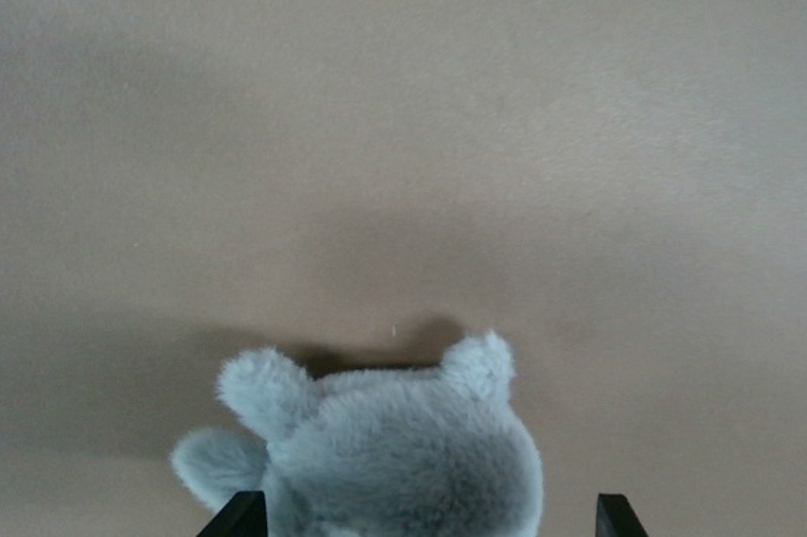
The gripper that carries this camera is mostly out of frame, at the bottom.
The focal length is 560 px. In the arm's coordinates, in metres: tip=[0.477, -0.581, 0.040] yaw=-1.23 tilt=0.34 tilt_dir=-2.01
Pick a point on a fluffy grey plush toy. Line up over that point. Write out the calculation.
Fluffy grey plush toy: at (406, 481)
Going straight down, the gripper lands at: (431, 525)
Error right in the picture ≈ -0.008 m
Error up in the picture ≈ 0.023 m
Picture right, in the arm's axes = (cos(yaw), sin(yaw)) = (cos(-1.23), sin(-1.23)) = (0.334, -0.942)
Picture up, in the arm's axes = (-sin(yaw), cos(yaw)) = (0.942, 0.334)
Move = error right · picture right + error up · picture up = -0.008 · (0.334, -0.942) + 0.023 · (0.942, 0.334) = (0.019, 0.015) m
Goal = tip + move = (0.477, -0.581) + (0.019, 0.015) = (0.496, -0.566) m
Length of the move = √(0.019² + 0.015²) = 0.024 m
Lined up already (within 0.02 m)? 0.024 ≥ 0.02, so no
